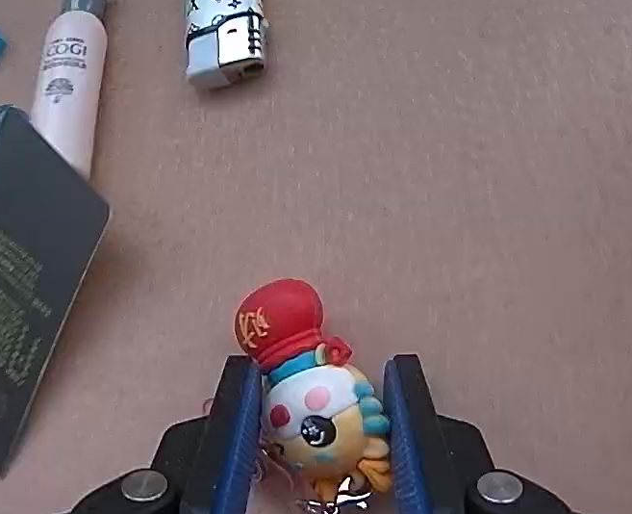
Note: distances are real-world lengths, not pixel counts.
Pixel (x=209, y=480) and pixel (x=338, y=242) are 7.8 centimetres apart.
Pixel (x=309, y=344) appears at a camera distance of 11.9 centimetres.
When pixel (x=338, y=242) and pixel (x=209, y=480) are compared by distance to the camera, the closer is pixel (x=209, y=480).
